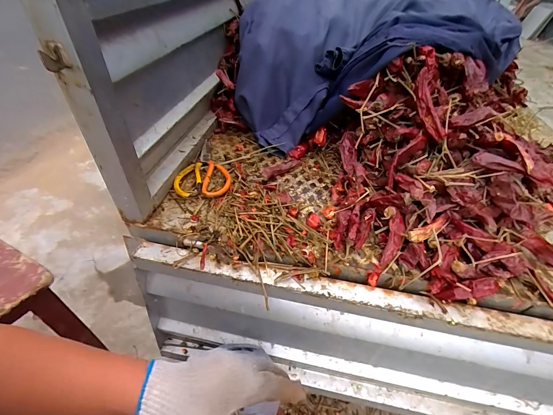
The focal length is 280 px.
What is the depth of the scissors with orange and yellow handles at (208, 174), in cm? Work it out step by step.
Edges: (210, 143), (173, 187)
Actual size ≈ 11.7 cm
Size in pixels = √((210 - 173)² + (187 - 143)²) = 57 px
Depth = focal length × actual size / size in pixels = 280 × 11.7 / 57 = 57.5 cm
